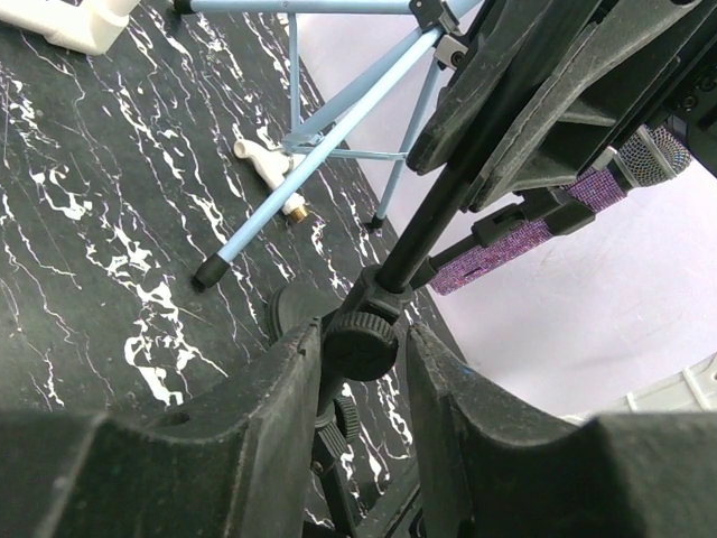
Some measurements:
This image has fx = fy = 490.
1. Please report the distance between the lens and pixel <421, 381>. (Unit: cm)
11.1
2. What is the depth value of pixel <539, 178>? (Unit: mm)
155
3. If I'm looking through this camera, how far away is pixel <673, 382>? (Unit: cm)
40.7
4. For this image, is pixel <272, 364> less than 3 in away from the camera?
nope
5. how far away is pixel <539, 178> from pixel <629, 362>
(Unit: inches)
26.0
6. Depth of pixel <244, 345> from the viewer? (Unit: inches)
16.2
